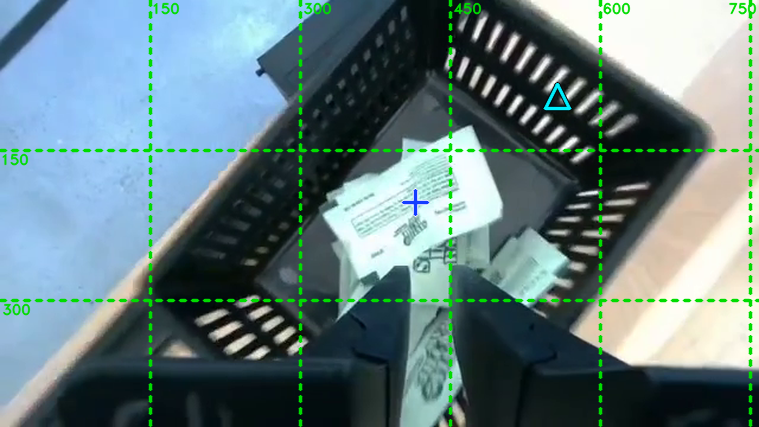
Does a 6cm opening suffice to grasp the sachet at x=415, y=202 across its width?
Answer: yes
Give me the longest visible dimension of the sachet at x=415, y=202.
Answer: around 6.2cm
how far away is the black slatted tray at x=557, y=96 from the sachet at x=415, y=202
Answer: around 6.7cm
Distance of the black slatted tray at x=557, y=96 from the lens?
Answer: around 14.3cm
